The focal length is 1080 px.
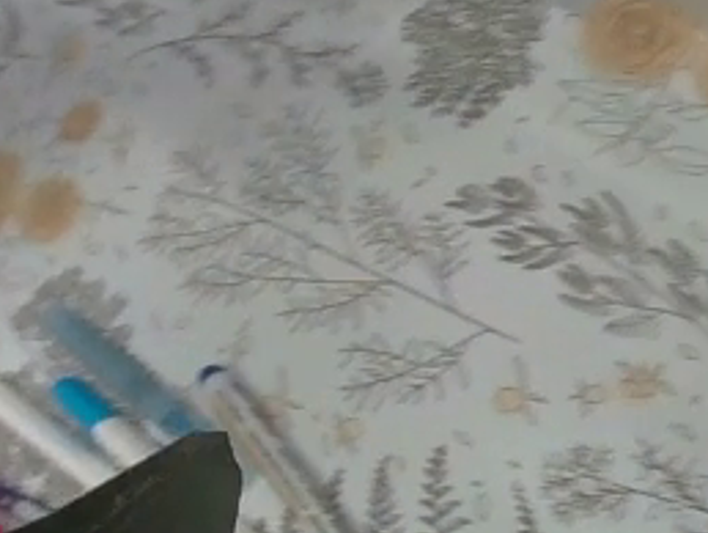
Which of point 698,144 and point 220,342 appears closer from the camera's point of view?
point 698,144

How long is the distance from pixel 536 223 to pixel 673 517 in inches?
4.07

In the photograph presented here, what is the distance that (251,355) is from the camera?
1.268 feet

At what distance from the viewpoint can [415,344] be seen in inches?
13.91

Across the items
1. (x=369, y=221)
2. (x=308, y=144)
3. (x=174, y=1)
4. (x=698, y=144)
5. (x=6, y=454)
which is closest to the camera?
(x=698, y=144)

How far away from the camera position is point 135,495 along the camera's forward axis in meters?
0.118

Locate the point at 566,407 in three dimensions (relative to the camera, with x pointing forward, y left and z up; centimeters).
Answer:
(32.0, -6.4, -4.3)

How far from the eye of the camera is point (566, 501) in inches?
12.24

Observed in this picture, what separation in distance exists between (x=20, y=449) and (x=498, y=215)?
0.209 m

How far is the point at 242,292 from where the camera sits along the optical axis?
0.397 meters

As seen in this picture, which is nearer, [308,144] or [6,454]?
[308,144]

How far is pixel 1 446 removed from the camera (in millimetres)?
435

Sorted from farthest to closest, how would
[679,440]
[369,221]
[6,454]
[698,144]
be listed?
[6,454] → [369,221] → [698,144] → [679,440]

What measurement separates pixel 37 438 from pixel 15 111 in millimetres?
155

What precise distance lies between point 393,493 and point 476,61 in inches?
5.88

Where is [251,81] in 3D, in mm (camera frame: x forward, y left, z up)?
(426, 38, 71)

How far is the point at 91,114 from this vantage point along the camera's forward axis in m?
0.467

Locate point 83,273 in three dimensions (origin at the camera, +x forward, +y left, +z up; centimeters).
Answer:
(44.1, 10.4, -0.3)

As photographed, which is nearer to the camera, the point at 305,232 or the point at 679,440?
the point at 679,440

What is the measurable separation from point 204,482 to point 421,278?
22.9 cm

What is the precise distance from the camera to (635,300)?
0.318 m

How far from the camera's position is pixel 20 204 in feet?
1.548

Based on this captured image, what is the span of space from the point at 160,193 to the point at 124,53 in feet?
0.236
